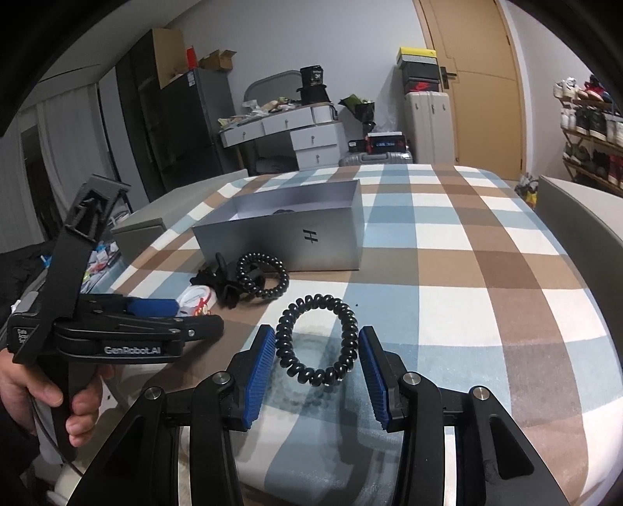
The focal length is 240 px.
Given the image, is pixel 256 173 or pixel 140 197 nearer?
pixel 256 173

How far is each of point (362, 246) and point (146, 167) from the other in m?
2.948

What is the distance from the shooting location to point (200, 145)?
1.745 m

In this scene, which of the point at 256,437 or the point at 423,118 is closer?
the point at 256,437

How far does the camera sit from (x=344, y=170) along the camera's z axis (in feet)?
1.988

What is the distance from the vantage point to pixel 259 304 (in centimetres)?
21.5

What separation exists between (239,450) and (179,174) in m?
2.566

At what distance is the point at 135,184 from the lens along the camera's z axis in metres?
2.227

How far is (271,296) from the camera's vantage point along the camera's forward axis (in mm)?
212

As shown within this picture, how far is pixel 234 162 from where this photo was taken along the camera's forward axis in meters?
1.961

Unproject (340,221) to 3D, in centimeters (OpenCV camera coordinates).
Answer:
(2.0, -4.1, 20.3)

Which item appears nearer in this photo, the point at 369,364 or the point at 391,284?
the point at 369,364

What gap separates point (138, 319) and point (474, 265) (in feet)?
0.930

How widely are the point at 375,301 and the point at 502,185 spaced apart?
43.9 cm

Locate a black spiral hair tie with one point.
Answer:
(316, 339)

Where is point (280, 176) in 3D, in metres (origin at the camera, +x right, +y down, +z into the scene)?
(-0.112, -0.278, 0.678)

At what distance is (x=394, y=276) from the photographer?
0.213m

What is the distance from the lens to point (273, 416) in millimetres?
125
